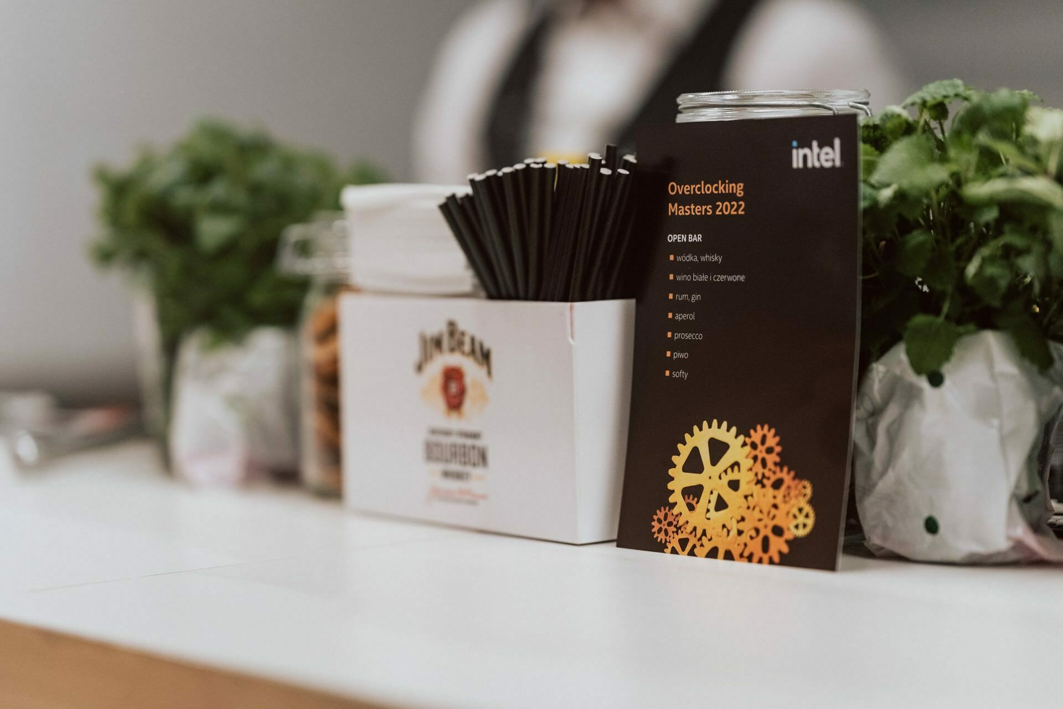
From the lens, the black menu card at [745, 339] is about 759 mm away.
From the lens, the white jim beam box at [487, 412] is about 827 mm away.
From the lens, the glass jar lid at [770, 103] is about 774 mm away.
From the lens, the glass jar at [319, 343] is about 972 mm away.
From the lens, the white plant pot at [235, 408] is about 1044 mm away.
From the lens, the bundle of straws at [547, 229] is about 797 mm away.
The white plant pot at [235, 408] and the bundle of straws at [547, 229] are 336 mm apart.
